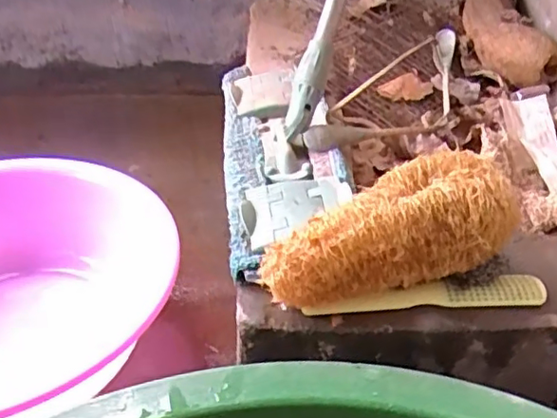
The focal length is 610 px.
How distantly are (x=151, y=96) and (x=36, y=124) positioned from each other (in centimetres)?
23.2

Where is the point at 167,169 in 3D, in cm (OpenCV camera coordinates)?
(-18.6, -6.6, 104.5)

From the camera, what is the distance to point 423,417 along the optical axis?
43.9cm

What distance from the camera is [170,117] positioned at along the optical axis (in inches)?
48.86

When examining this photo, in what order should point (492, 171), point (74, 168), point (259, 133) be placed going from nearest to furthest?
point (492, 171), point (259, 133), point (74, 168)

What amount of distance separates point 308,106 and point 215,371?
31.4 cm

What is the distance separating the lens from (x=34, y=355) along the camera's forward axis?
762 millimetres

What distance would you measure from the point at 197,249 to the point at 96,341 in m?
0.184

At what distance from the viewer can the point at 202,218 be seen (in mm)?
919

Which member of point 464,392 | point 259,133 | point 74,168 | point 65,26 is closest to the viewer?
point 464,392

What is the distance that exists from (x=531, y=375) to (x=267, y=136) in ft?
1.221

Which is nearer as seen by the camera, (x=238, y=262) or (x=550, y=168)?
(x=238, y=262)

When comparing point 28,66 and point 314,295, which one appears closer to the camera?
point 314,295

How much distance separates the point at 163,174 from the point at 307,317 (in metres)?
0.589

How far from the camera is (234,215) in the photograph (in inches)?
23.09

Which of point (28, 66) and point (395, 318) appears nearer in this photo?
point (395, 318)

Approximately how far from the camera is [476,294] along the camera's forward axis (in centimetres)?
51.3

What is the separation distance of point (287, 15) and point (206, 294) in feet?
1.855

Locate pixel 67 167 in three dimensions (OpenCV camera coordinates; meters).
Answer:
(-0.271, -0.053, 0.806)

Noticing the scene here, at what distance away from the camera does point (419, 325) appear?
49.1 cm

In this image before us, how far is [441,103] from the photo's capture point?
837 mm

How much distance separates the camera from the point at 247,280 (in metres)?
0.532

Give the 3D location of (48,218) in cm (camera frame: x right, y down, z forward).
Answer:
(-29.7, 1.3, 81.3)
